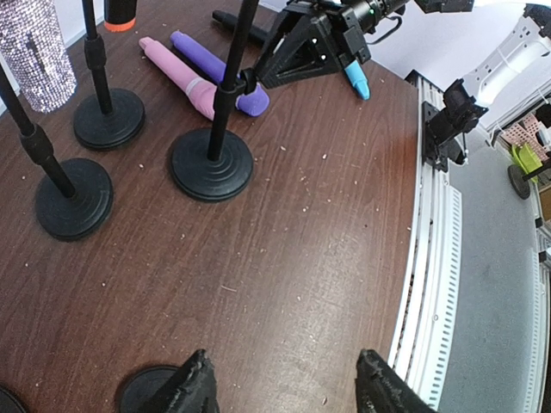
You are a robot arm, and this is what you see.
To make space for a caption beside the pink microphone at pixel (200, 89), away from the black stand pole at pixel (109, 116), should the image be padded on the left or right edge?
right
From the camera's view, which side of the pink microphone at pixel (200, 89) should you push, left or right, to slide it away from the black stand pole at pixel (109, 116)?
left
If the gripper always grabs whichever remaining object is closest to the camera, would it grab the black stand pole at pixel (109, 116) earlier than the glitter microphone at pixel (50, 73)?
no
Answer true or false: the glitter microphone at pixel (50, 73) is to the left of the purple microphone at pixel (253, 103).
true
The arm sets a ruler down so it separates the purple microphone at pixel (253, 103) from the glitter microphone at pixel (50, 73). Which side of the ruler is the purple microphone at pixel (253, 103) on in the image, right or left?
right
